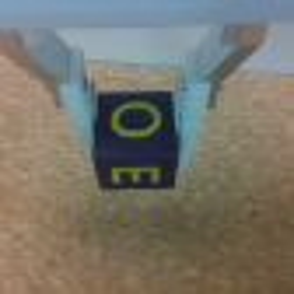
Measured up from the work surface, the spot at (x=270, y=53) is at 1.6 cm.
